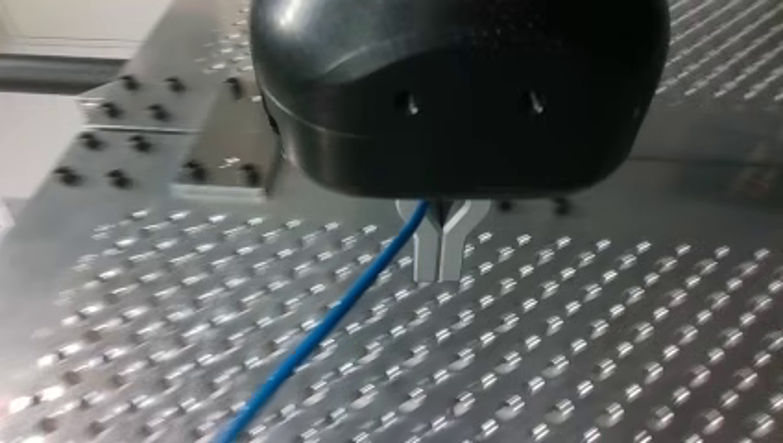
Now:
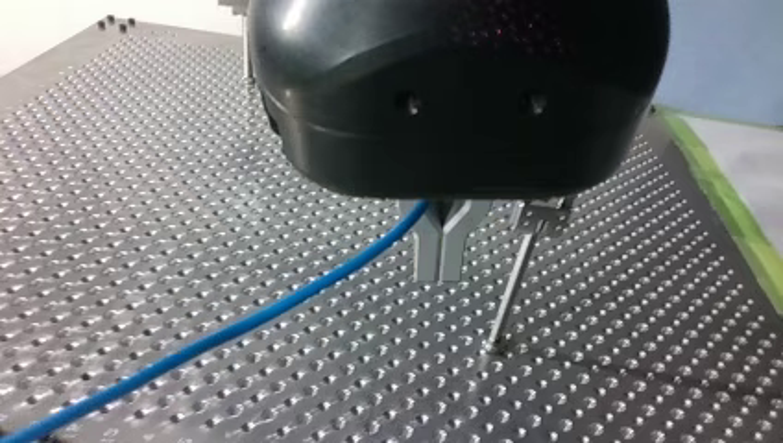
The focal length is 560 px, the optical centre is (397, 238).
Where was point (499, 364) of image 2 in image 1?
out of view
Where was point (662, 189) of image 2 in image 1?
out of view
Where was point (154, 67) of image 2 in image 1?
out of view
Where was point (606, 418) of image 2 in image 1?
out of view
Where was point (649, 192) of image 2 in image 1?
out of view
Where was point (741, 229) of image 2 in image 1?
out of view
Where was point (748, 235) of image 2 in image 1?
out of view
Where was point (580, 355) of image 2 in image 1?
out of view
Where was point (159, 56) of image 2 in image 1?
out of view
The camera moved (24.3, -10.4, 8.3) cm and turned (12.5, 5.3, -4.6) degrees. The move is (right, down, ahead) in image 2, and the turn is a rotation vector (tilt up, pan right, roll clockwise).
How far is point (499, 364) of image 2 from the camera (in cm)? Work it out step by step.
Match in image 1: out of view, so can't triangulate
Estimated depth ≈ 38.6 cm
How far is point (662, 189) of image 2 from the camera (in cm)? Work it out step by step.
Match in image 1: out of view, so can't triangulate
Estimated depth ≈ 62.9 cm
